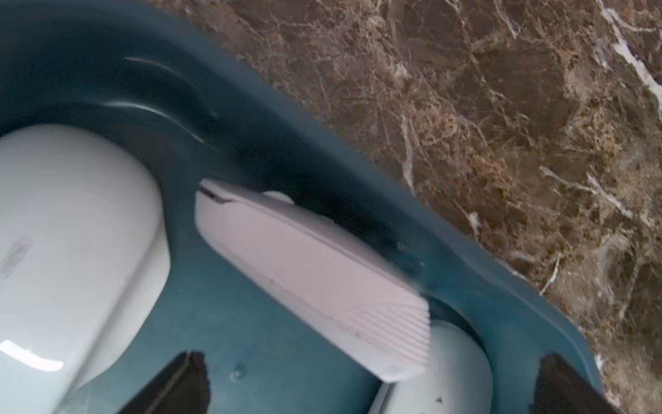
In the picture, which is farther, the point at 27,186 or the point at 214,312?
the point at 214,312

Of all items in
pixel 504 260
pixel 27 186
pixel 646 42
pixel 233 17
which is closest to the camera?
pixel 27 186

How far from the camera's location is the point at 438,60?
190mm

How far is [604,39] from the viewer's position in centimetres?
22.3

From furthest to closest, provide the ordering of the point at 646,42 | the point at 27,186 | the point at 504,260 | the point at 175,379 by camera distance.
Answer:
the point at 646,42 → the point at 504,260 → the point at 27,186 → the point at 175,379

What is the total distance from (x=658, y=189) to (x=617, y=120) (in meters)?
0.056

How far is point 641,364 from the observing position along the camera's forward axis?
0.828ft

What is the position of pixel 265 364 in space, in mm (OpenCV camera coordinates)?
(-26, 58, 177)

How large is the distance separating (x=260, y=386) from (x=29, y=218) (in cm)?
10.2

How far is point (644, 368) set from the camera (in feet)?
0.832

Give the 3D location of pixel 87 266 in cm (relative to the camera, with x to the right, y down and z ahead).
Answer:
(-7.0, 1.5, 12.8)

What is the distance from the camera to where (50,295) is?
126 mm

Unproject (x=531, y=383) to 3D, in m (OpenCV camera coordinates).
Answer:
(0.085, 0.068, 0.173)

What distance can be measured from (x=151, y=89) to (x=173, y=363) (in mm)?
93

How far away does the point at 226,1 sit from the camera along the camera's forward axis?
15.9cm

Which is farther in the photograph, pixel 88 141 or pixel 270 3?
pixel 270 3

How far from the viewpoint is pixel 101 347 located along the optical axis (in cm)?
14.4

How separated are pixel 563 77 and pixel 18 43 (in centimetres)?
24.4

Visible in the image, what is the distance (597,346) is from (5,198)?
11.28 inches

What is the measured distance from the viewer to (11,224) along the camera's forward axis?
12.0 centimetres

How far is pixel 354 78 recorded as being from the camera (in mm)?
178

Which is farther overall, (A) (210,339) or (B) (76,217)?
(A) (210,339)

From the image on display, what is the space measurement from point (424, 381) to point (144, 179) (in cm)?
13.3
